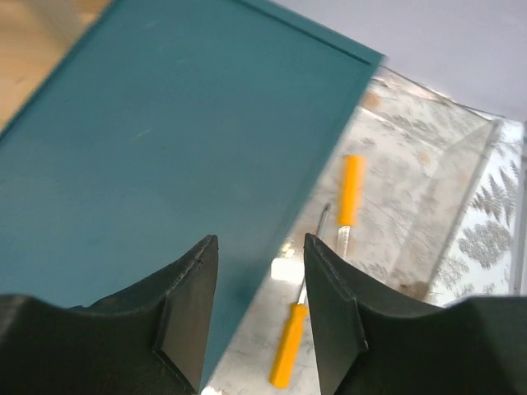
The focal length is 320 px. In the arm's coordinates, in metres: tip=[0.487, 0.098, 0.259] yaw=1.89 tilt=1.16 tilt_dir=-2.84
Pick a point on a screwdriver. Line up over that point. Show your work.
Screwdriver: at (291, 335)
Going straight down, the gripper lands at: (259, 261)
Error right in the image ≈ 0.028 m
Error up in the image ≈ -0.057 m
Image right, in the arm's axes = (cos(yaw), sin(yaw)) = (cos(1.89), sin(1.89)) = (-0.314, 0.949)
Image up, in the arm's axes = (-sin(yaw), cos(yaw)) = (-0.949, -0.314)
Move = error right · image right + error up · image up = 0.028 · (-0.314, 0.949) + (-0.057) · (-0.949, -0.314) = (0.045, 0.044) m
Goal = tip + move = (0.487, 0.098) + (0.045, 0.044) = (0.532, 0.142) m
Distance to move = √(0.045² + 0.044²) = 0.063 m
Lined up before the move (within 0.02 m)? 0.063 ≥ 0.02, so no
